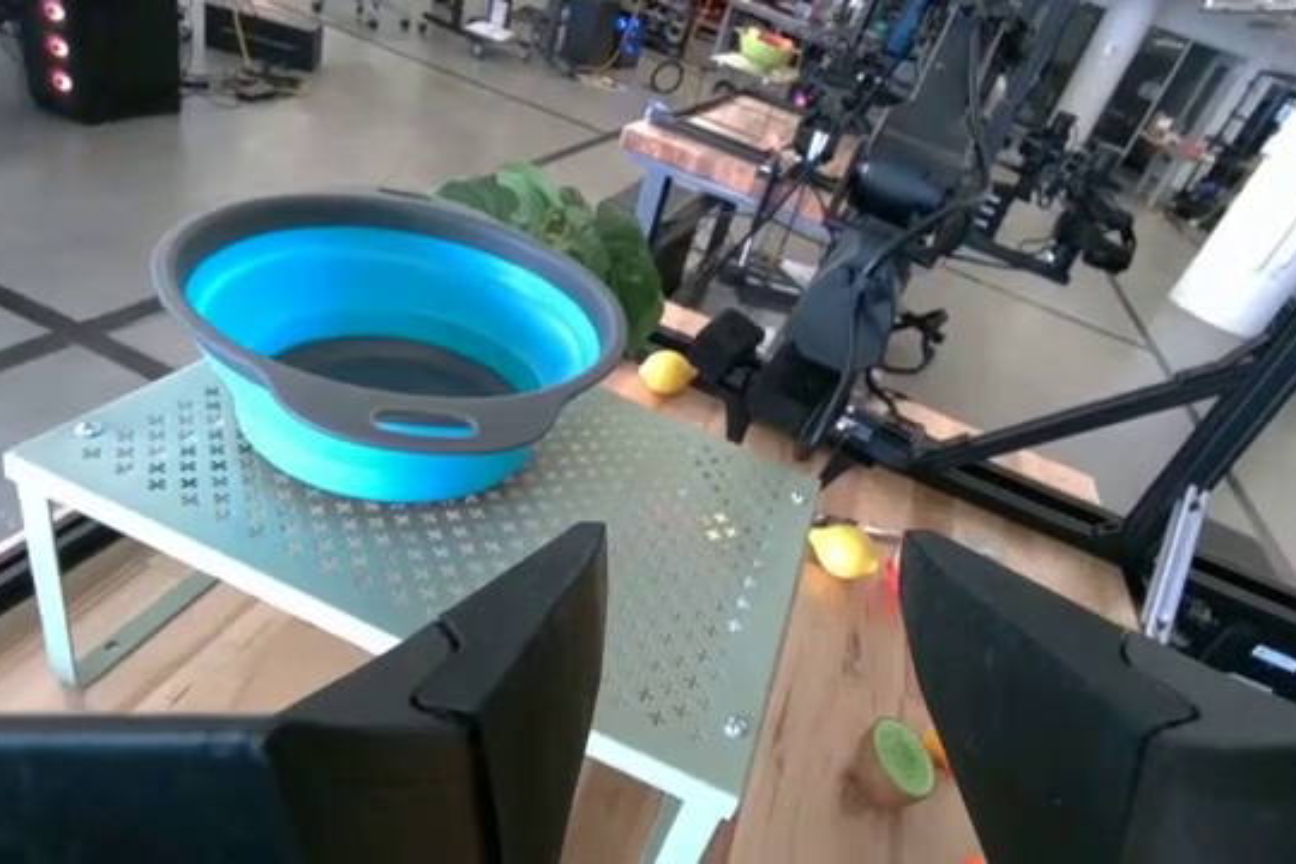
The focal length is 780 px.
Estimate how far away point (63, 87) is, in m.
2.737
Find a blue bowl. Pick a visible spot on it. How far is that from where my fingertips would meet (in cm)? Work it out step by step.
Where the fingertips would meet: pixel (753, 574), depth ~ 11.0 cm
Blue bowl: pixel (402, 332), depth ~ 43.0 cm
Forward = object depth - fingertip depth = 43.0 - 11.0 = 32.0 cm
Right of the fingertips ~ -16.5 cm
Down from the fingertips ~ -7.8 cm
Total distance = sqrt(forward**2 + right**2 + down**2) = sqrt(32.0**2 + (-16.5)**2 + (-7.8)**2) = 36.8 cm
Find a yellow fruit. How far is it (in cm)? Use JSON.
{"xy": [668, 373], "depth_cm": 77.9}
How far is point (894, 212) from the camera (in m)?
0.505
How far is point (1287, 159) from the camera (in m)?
3.619
